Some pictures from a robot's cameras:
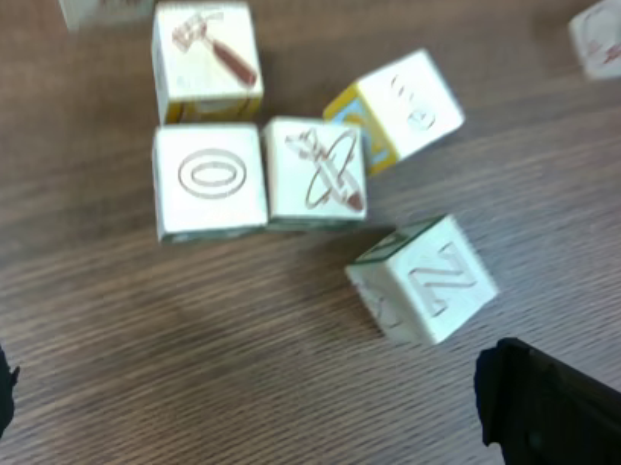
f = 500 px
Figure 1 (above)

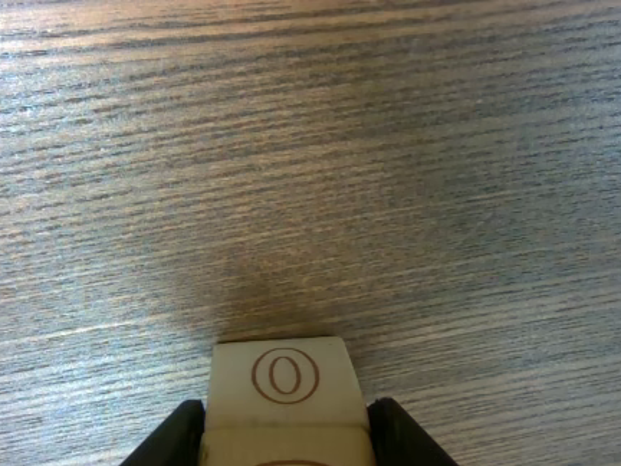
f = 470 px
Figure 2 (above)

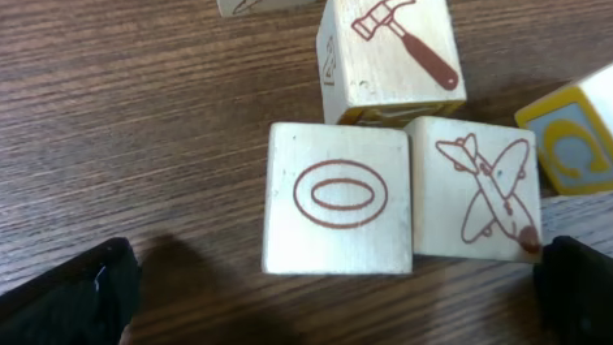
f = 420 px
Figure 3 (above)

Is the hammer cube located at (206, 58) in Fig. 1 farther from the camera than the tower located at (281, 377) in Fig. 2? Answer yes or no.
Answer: yes
